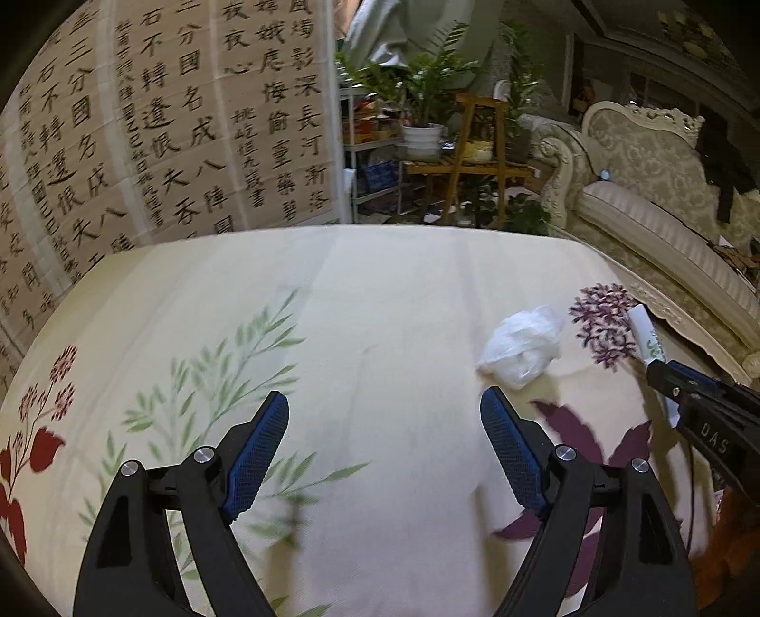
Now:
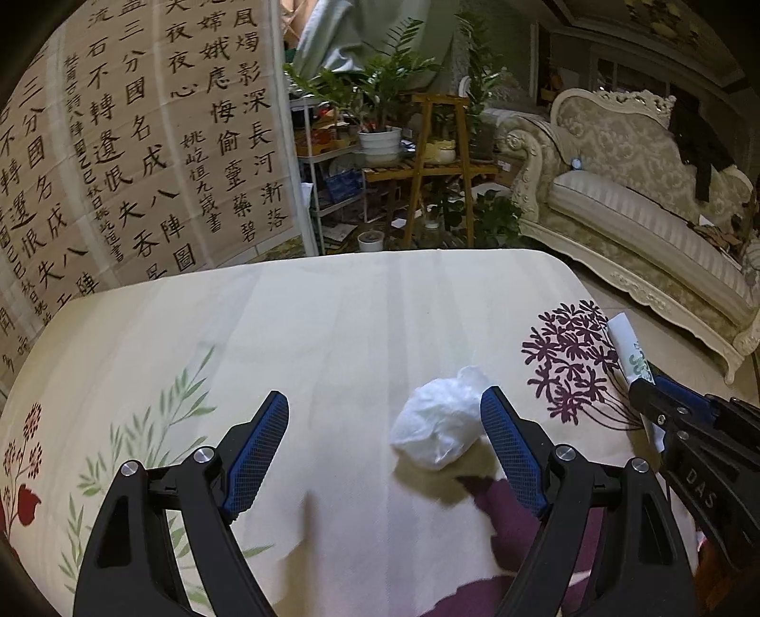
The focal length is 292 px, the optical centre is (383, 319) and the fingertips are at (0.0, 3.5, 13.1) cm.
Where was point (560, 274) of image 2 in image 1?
[596, 263]
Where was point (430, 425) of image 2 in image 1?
[518, 346]
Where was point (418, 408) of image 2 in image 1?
[509, 331]
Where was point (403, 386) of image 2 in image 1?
[482, 327]
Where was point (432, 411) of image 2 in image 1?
[521, 333]
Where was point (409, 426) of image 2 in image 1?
[500, 347]
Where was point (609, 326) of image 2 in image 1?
[630, 313]
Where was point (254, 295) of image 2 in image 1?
[335, 249]
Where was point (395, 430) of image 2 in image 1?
[486, 353]
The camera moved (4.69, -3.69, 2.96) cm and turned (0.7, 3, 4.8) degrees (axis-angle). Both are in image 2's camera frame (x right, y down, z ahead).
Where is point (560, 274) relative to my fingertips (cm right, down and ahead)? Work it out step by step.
In image 1: (596, 263)
Lens distortion: too large to triangulate
Depth ≈ 24.5 cm
Right of the camera ≈ 17.2 cm
Down from the camera ≈ -4.4 cm
From the fingertips = (right, down, depth) − fingertips = (17.2, -4.4, 24.5) − (0.0, 3.5, 13.1) = (17.2, -7.9, 11.4) cm
Between the fingers? no
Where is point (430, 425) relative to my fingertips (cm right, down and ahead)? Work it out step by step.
In image 1: (518, 346)
Lens distortion: small
With the camera's turn undone = (518, 346) rotated by (-0.7, -3, -4.8) degrees = (502, 338)
Shift in y = 338 − 425 = -87 px
Pixels from centre = 338 − 319 = 19 px
Depth = (focal length × move down − pixels from centre × move ahead) ÷ shift = (292 × (-3.69) − 19 × 2.96) ÷ (-87) = (-1077.48 − 56.24) ÷ (-87) = -1133.72 ÷ (-87) = 13.0 cm
Right of the camera ≈ 2.2 cm
Down from the camera ≈ 5.1 cm
From the fingertips = (right, down, depth) − fingertips = (2.2, 5.1, 13.0) − (0.0, 3.5, 13.1) = (2.2, 1.6, -0.1) cm
Between the fingers? maybe
